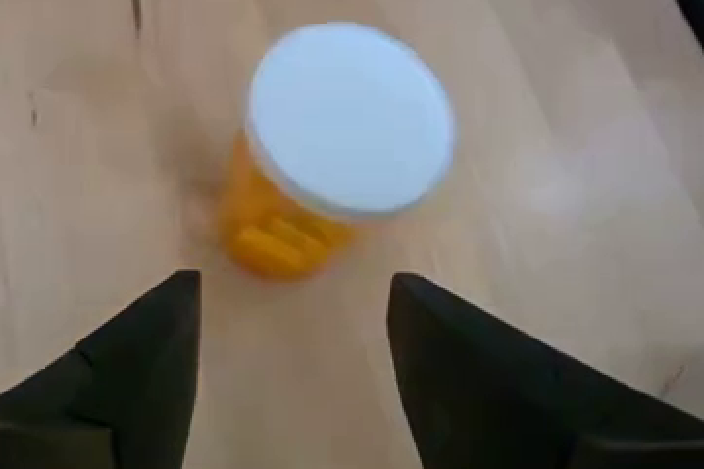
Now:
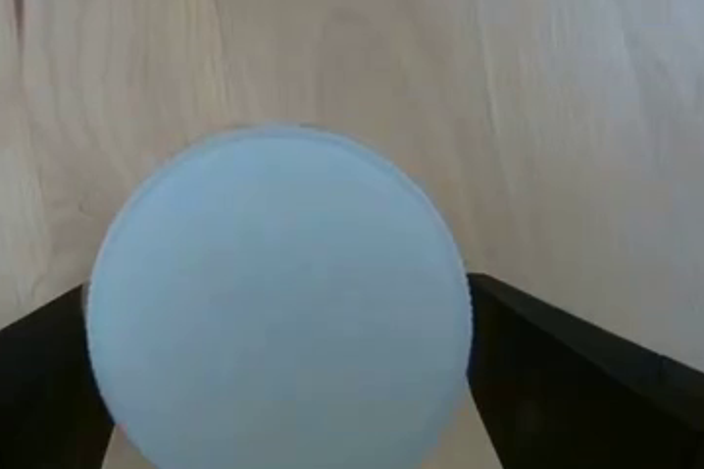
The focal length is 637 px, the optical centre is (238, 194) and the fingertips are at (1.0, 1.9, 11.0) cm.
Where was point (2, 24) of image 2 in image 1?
[125, 25]
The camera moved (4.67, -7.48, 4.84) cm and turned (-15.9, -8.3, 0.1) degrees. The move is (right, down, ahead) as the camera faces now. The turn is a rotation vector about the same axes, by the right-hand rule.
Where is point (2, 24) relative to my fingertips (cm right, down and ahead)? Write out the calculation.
Match in image 1: (125, 25)
Lens distortion: small
With the camera's turn undone = (125, 25) rotated by (15.9, 8.3, -0.1) degrees = (211, -180)
Disparity in x = 211 - 2 = 209 px
Pixels from centre = 211 - 238 = -27 px
Depth = (focal length · move right - pixels from centre · move ahead) / disparity = (637 · 4.67 - (-27) · 4.84) / 209 = (2974.79 - (-130.68)) / 209 = 3105.47 / 209 = 14.9 cm
Right of the camera = (x - centre x) · depth / focal length = (2 - 238) · 14.9 / 637 = -5.5 cm
Down from the camera = (y - centre y) · depth / focal length = (24 - 194) · 14.9 / 637 = -4.0 cm
Offset = (right, down, depth) - fingertips = (-5.5, -4.0, 14.9) - (1.0, 1.9, 11.0) = (-6.5, -5.9, 3.9) cm
If I closed now, would that point be between the fingertips? no
